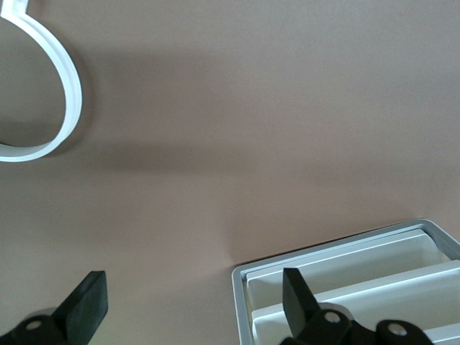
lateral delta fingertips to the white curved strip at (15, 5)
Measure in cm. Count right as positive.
-17.2
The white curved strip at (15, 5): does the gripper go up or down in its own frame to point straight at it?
up
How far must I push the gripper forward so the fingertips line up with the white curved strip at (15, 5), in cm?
12.3
